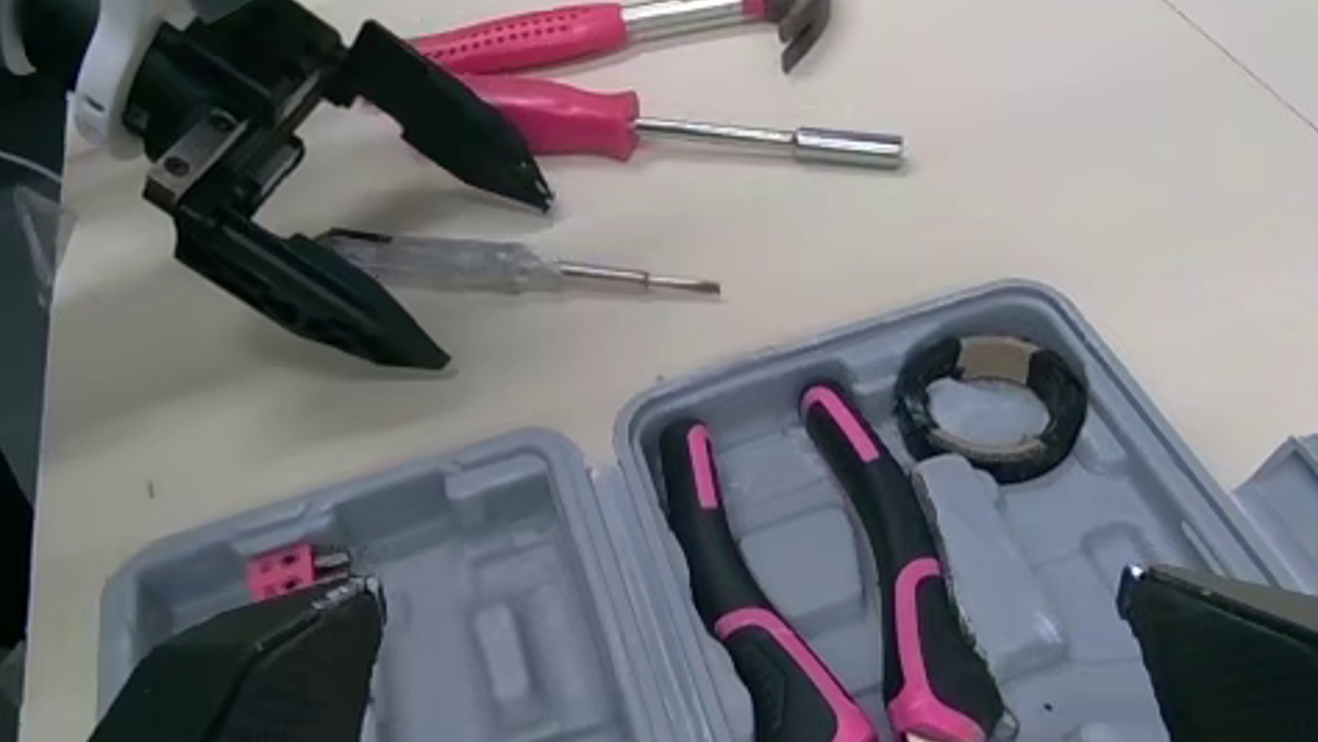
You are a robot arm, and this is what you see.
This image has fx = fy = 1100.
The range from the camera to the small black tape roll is 10.8 inches.
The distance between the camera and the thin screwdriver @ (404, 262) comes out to 13.4 inches.
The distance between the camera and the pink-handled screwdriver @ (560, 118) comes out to 14.3 inches.
